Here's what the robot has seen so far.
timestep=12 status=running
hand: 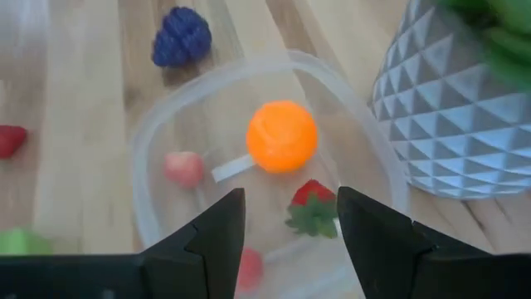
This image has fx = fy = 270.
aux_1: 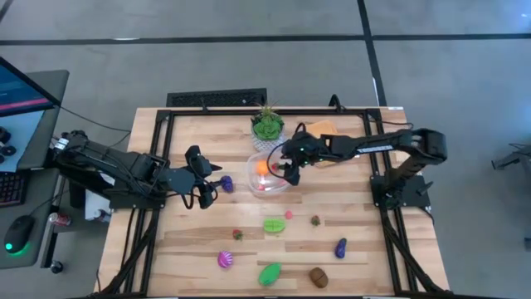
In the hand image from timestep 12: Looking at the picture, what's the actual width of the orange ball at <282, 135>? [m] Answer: 0.052 meters
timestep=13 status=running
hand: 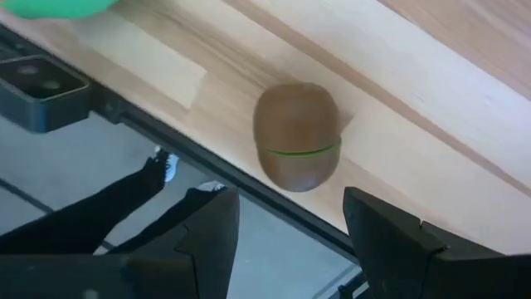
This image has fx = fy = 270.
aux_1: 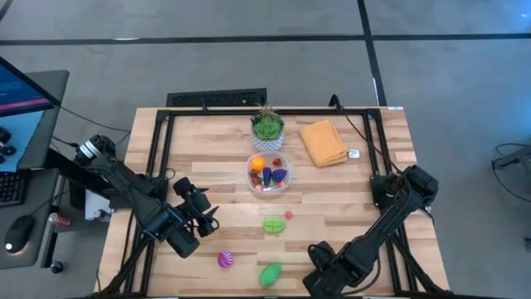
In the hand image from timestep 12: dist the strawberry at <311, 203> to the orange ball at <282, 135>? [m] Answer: 0.049 meters
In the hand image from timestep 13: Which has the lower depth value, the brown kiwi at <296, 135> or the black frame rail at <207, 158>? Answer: the brown kiwi
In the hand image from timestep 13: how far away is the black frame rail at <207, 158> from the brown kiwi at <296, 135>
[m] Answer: 0.094 meters
